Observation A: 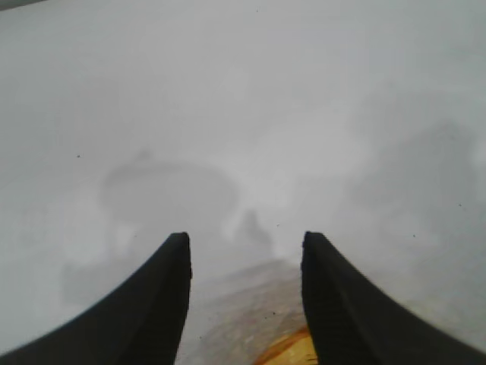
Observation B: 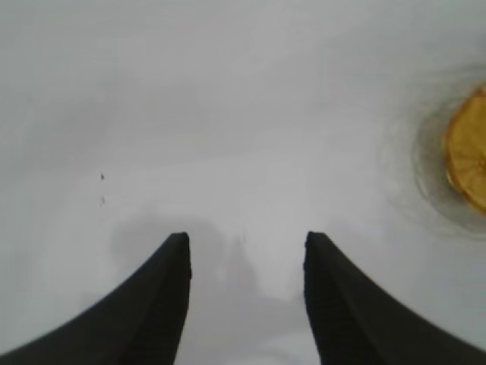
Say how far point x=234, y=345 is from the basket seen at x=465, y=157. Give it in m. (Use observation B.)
0.221 m.
